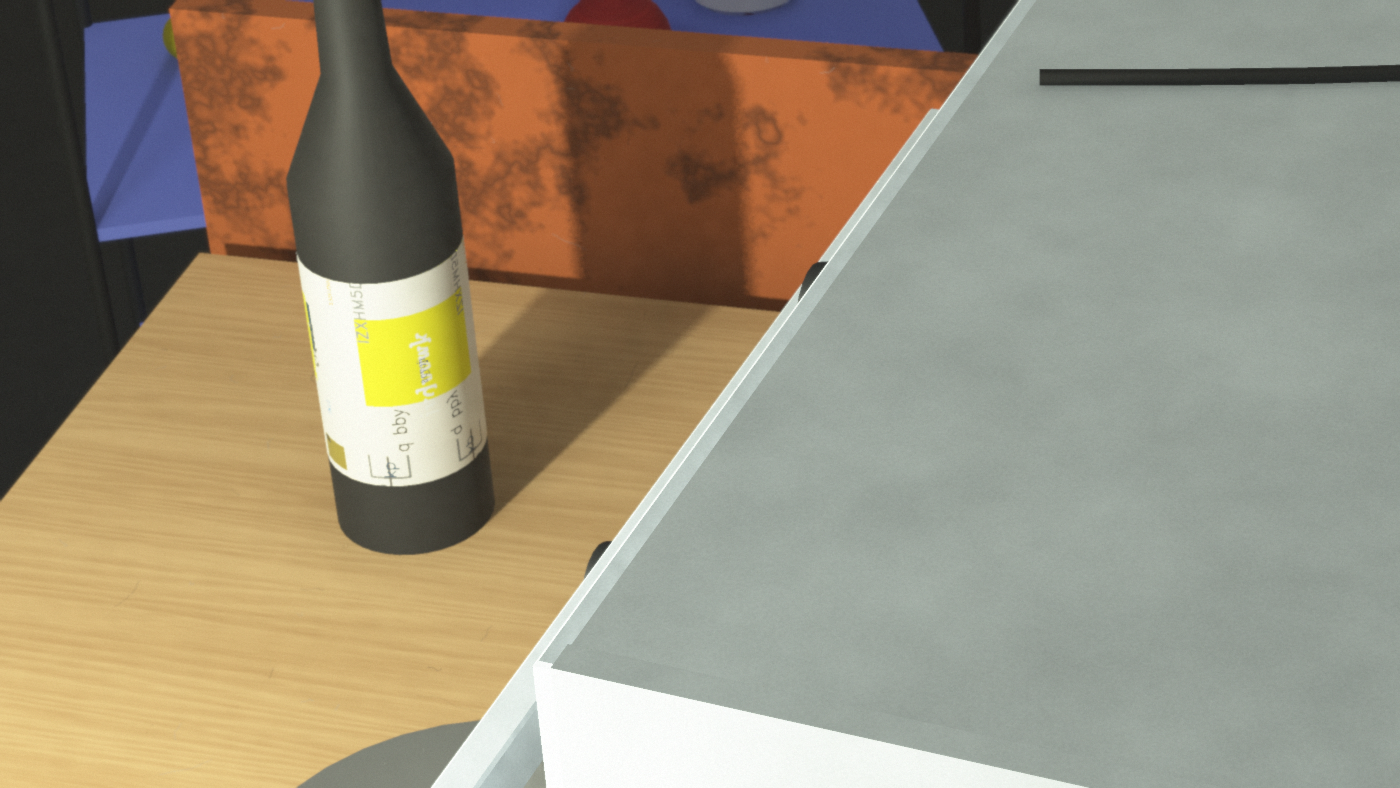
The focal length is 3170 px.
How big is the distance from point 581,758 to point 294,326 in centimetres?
102.5

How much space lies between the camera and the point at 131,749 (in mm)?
1386

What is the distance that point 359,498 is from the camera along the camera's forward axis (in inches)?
58.44

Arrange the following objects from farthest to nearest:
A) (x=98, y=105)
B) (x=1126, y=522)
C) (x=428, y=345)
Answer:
(x=98, y=105), (x=428, y=345), (x=1126, y=522)

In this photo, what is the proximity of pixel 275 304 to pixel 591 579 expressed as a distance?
82.6 centimetres

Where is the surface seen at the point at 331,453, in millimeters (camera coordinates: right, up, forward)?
(-173, -28, 1487)

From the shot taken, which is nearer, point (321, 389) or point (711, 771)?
point (711, 771)

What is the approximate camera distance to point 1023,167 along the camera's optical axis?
0.824 meters

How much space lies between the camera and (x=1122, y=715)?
0.637 m

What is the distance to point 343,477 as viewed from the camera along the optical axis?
4.872 feet

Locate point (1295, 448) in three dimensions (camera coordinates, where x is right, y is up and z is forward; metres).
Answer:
(0.134, -0.012, 0.710)

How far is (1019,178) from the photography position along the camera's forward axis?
32.25 inches

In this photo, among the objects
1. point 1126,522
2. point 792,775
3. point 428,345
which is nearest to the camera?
point 792,775

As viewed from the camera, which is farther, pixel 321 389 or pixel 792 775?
pixel 321 389

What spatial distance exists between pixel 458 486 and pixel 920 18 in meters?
0.948

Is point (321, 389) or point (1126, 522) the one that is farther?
point (321, 389)

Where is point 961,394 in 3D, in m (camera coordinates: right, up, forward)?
(0.061, 0.000, 0.737)

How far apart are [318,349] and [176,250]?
5.839ft

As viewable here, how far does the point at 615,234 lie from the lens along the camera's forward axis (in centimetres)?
169.9

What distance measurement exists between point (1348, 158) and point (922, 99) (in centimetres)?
78.9

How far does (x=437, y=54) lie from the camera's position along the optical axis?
5.472 feet

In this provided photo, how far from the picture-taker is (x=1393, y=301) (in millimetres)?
759

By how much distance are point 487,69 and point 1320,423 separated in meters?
0.995
